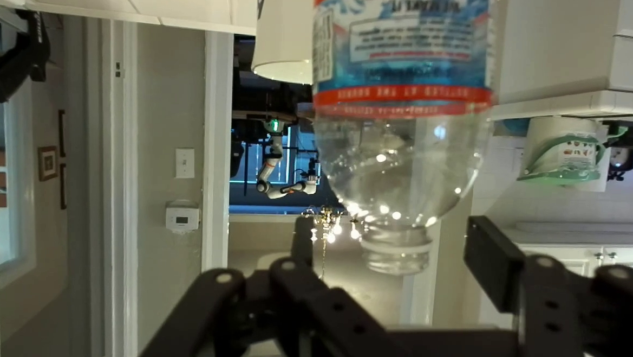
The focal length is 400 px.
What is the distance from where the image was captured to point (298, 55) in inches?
9.72

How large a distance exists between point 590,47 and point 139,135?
143.8cm

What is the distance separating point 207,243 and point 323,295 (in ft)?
4.832

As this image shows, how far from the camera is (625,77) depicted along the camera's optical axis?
1082 millimetres

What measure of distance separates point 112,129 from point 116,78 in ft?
0.532

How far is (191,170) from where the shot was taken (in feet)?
4.811

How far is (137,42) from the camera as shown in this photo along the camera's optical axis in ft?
4.445

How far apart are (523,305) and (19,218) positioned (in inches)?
142.24

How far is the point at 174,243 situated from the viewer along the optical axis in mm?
1503

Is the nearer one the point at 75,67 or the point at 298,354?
the point at 298,354

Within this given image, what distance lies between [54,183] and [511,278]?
3965mm

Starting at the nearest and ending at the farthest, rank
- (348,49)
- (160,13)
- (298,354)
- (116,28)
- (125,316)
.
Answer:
(298,354) → (348,49) → (160,13) → (116,28) → (125,316)

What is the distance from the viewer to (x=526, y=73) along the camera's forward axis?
1.365 m

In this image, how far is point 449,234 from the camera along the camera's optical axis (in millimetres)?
1672

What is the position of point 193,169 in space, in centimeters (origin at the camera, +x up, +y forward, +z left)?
(3.4, 146.8, 45.4)

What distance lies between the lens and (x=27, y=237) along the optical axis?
3027 mm

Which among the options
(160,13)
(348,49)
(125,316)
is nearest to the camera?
(348,49)

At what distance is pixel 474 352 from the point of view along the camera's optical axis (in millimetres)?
86

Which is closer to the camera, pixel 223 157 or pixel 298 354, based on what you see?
pixel 298 354

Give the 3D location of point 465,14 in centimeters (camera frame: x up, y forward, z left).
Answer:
(4.9, 11.9, -4.4)

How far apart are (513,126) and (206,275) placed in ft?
5.197

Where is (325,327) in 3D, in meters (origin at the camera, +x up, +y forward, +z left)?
(-0.033, 0.086, -0.002)

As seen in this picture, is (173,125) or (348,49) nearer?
(348,49)
